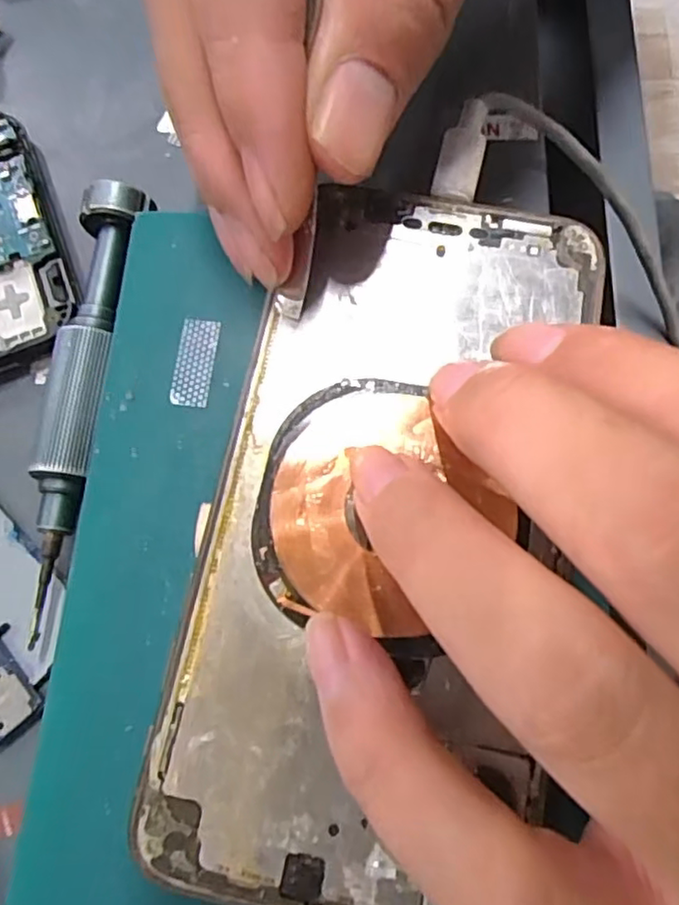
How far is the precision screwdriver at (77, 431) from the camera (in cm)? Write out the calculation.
Edges: (135, 187), (28, 648)
Real span parallel to the image plane ≈ 10.9 cm
Span in pixels = √((135 - 28)² + (648 - 187)²) = 473 px
Focal length ≈ 630 px
Distance from the camera = focal length × real span / span in pixels = 630 × 10.9 / 473 = 14.5 cm
